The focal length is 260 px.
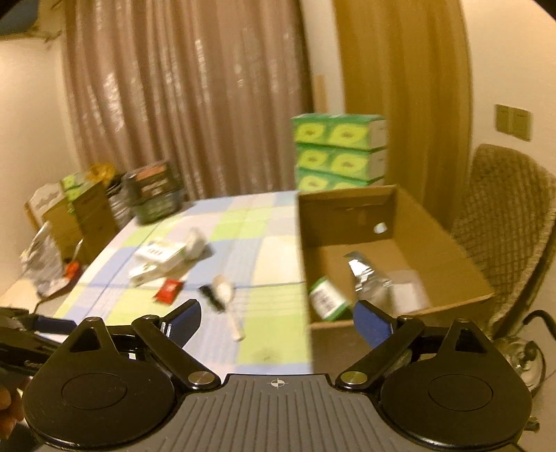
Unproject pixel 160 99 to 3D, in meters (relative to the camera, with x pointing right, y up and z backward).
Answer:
(-0.743, 0.898, -1.362)

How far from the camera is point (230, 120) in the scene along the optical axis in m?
1.535

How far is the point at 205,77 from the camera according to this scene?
134.5cm

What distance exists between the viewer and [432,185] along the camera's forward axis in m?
0.829

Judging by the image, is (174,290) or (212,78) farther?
(212,78)

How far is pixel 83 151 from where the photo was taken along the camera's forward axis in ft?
5.150

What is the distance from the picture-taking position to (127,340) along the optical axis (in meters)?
0.072

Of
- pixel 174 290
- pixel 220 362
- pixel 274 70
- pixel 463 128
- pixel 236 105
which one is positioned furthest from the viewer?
pixel 236 105

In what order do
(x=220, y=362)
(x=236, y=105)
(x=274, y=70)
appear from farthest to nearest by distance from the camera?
(x=236, y=105) > (x=274, y=70) > (x=220, y=362)

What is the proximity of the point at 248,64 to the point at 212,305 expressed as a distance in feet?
4.847

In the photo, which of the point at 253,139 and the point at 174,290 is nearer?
the point at 174,290

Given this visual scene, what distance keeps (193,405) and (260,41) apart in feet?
5.635

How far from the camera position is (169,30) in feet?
3.693

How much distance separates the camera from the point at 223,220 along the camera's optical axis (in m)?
0.736

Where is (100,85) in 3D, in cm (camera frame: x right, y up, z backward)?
(-128.6, 113.3, -131.6)

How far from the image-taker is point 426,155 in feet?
2.531

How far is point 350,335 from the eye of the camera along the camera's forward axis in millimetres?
223

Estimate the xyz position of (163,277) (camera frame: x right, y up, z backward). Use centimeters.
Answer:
(-25.1, -8.1, -53.6)

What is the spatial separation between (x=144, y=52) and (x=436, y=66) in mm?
1657

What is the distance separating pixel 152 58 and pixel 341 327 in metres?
1.796

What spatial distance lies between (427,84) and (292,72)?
0.929m

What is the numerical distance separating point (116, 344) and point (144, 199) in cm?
76.5

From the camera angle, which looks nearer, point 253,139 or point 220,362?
point 220,362
